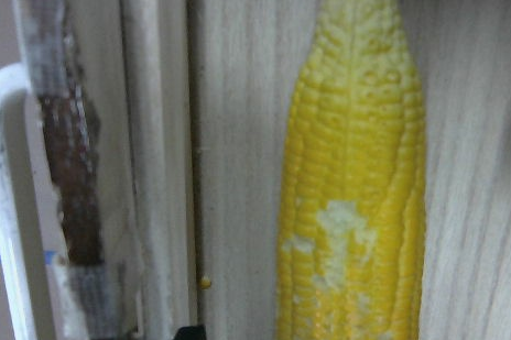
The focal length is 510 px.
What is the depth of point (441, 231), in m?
0.223
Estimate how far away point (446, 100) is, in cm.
20.4
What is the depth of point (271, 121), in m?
0.216
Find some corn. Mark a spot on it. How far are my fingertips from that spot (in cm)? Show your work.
Where the fingertips would meet: at (358, 334), depth ~ 16.0 cm
Corn: at (351, 210), depth ~ 15.3 cm
Forward = object depth - fingertip depth = 15.3 - 16.0 = -0.7 cm
Right of the fingertips ~ -0.3 cm
Down from the fingertips ~ -4.0 cm
Distance = sqrt(forward**2 + right**2 + down**2) = sqrt((-0.7)**2 + (-0.3)**2 + (-4.0)**2) = 4.1 cm
